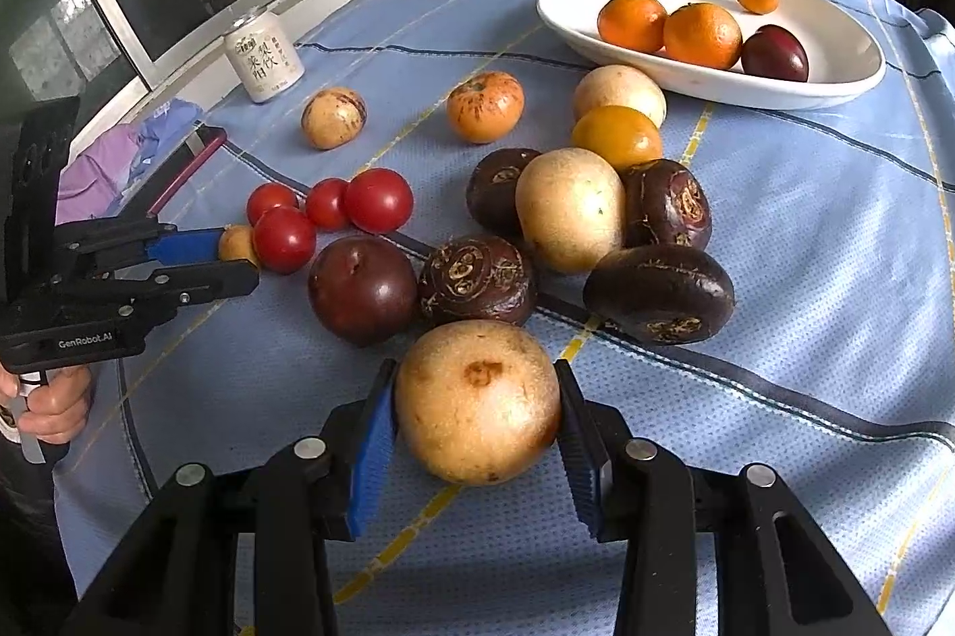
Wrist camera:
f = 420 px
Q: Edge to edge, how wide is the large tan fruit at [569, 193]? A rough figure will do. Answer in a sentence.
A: The large tan fruit at [569, 193] has a width of 37mm.
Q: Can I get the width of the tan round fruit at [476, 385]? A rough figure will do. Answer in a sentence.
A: Side to side, the width of the tan round fruit at [476, 385] is about 42mm.
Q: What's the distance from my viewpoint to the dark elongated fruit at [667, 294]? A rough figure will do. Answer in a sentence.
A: The estimated depth of the dark elongated fruit at [667, 294] from the camera is 104mm.
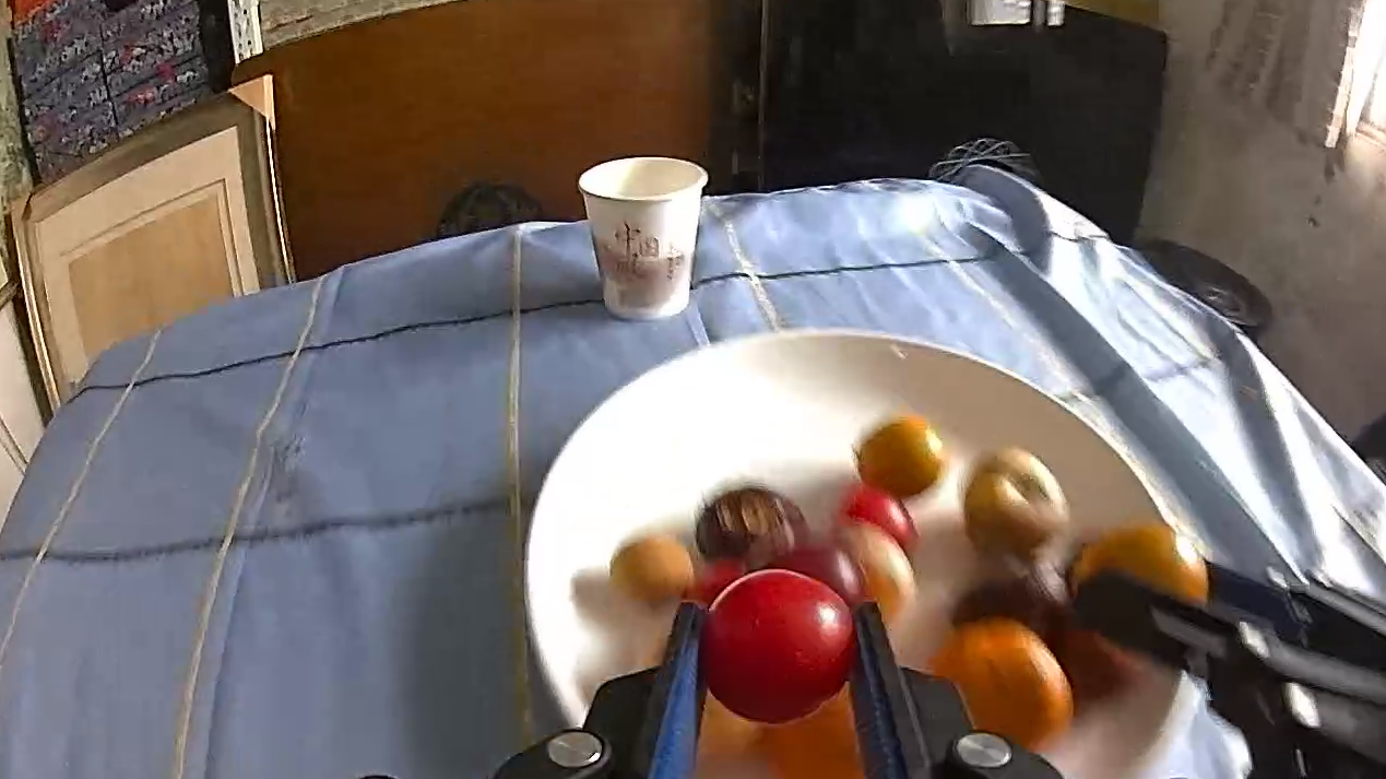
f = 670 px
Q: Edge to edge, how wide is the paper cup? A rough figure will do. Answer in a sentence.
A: The paper cup has a width of 59mm.
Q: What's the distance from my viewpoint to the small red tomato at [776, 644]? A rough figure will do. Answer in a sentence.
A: The estimated depth of the small red tomato at [776, 644] from the camera is 110mm.
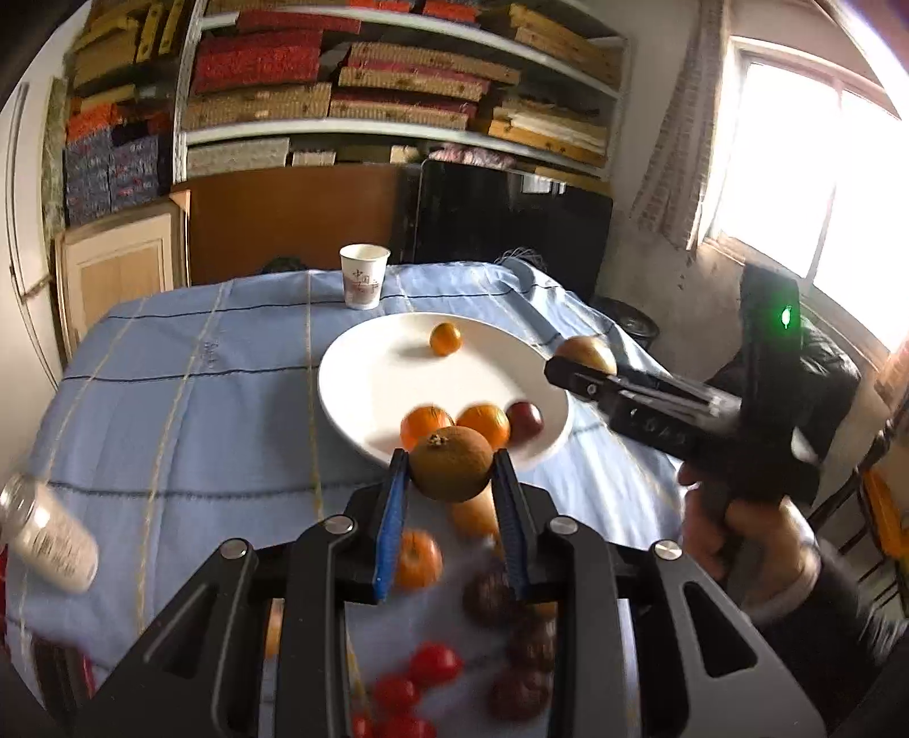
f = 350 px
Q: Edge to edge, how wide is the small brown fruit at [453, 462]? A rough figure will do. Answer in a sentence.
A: The small brown fruit at [453, 462] has a width of 27mm.
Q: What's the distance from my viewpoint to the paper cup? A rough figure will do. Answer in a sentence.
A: The estimated depth of the paper cup from the camera is 460mm.
